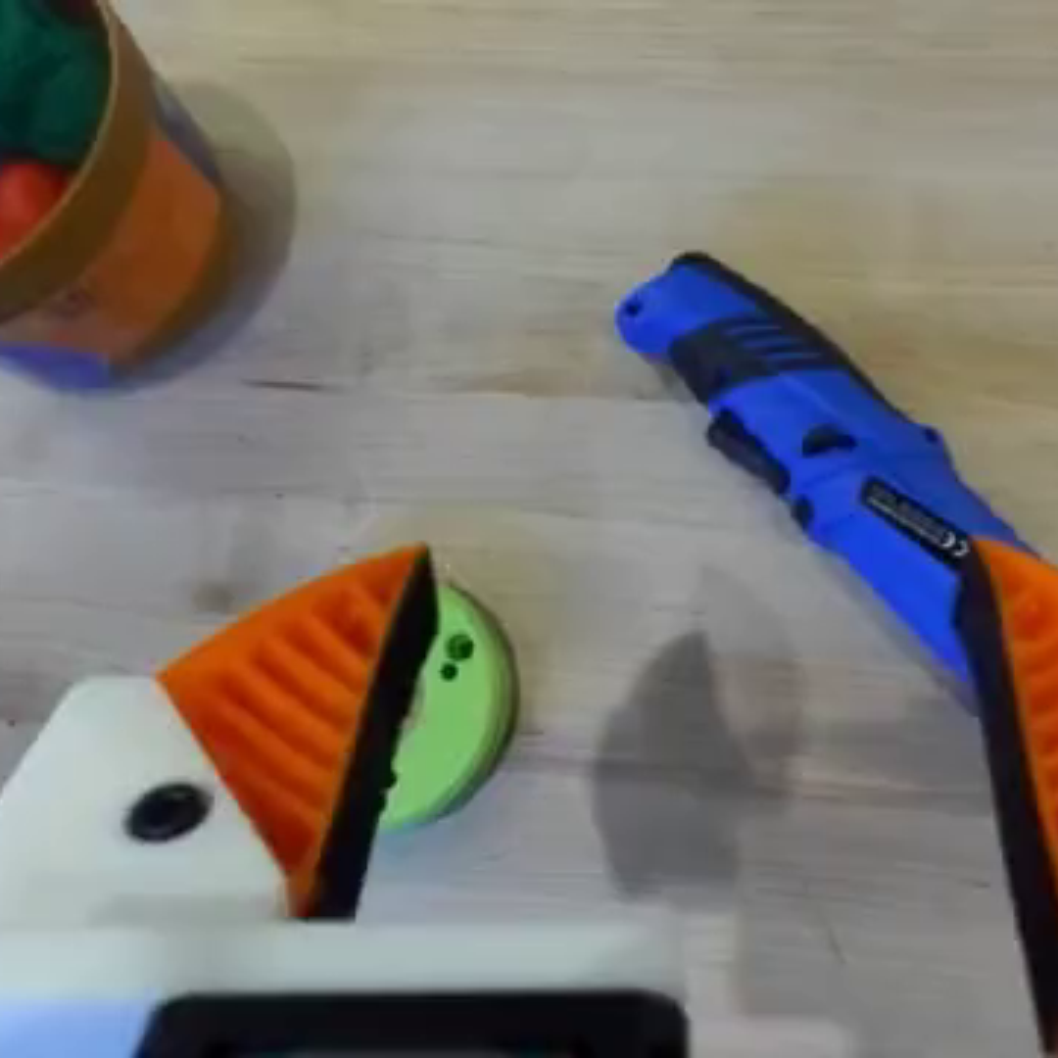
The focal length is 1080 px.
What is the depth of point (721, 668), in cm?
37.2
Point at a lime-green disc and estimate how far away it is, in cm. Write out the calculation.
Location: (456, 736)
Edges: (433, 819), (487, 614)
Span in the image = sqrt((487 - 433)^2 + (819 - 614)^2) = 212 px
True span ≈ 6.9 cm
Distance from the camera = focal length * true span / span in the image = 1080 * 6.9 / 212 = 35.2 cm
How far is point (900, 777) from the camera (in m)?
0.36
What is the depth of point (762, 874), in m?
0.35
